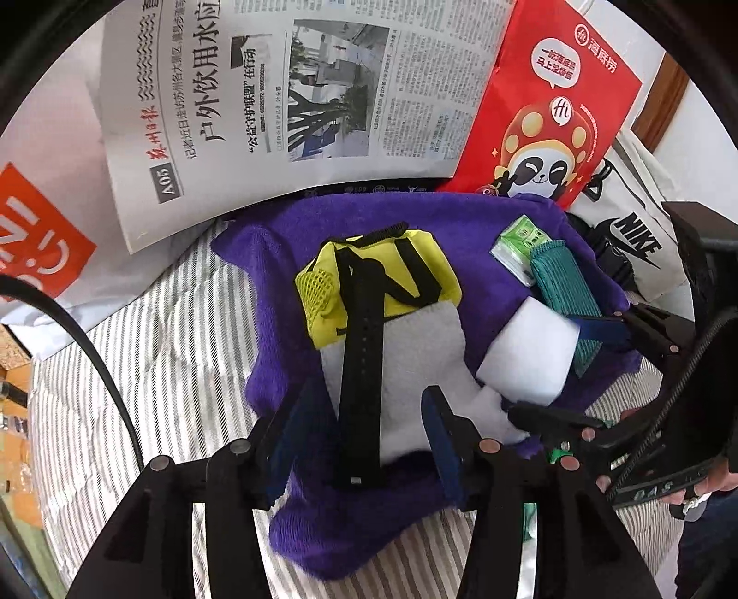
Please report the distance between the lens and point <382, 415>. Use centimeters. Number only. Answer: 14.0
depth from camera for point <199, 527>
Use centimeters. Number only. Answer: 10.9
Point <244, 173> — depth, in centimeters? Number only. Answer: 14.1
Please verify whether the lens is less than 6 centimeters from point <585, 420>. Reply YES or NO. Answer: NO
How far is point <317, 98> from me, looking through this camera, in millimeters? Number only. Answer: 139
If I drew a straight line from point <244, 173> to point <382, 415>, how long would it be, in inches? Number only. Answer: 6.3
